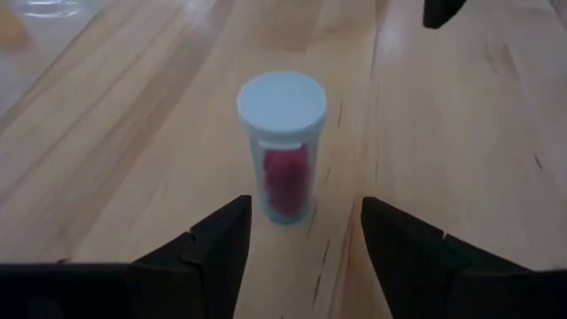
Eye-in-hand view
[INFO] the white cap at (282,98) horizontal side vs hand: left
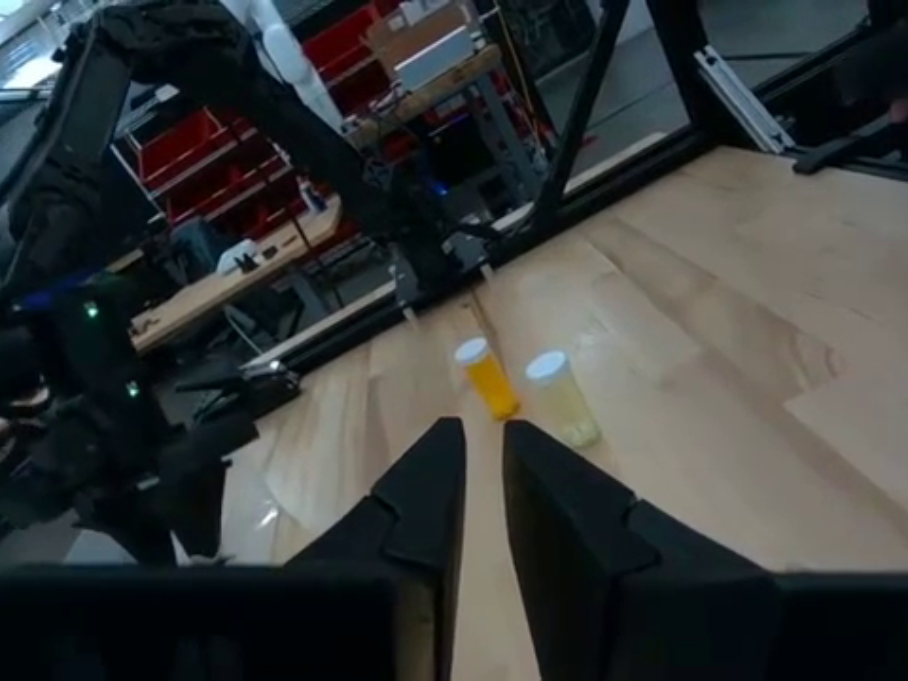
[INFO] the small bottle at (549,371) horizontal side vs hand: right
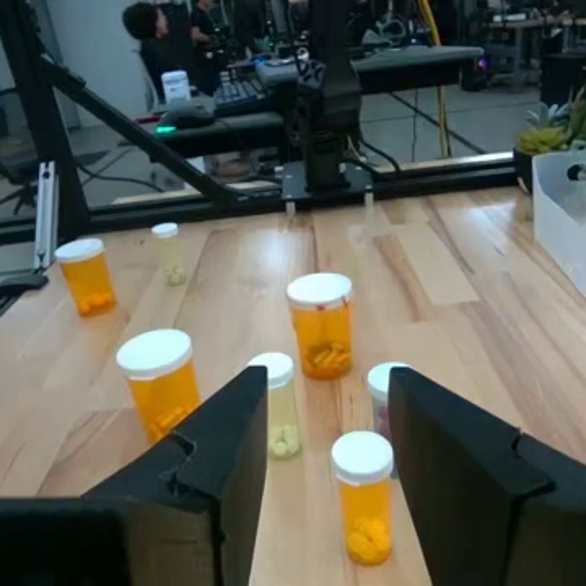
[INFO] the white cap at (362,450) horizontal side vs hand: right
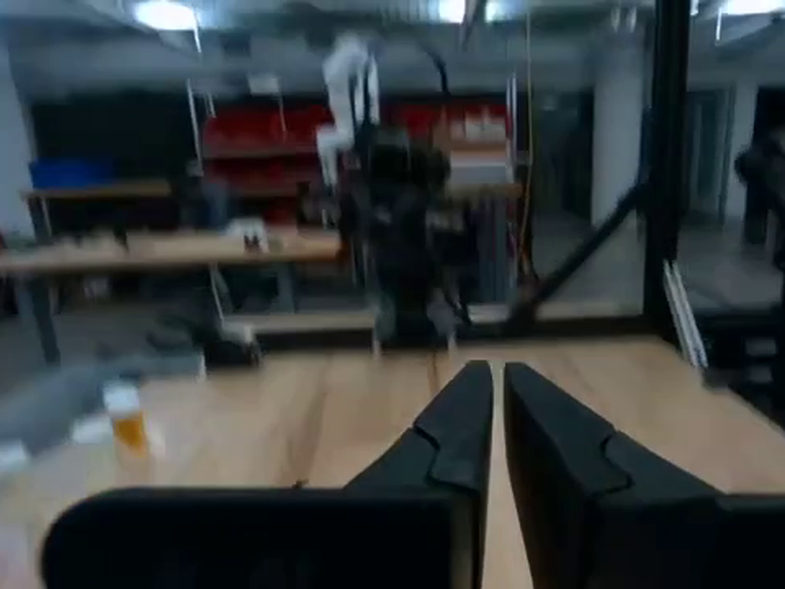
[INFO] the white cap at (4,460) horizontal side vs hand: left
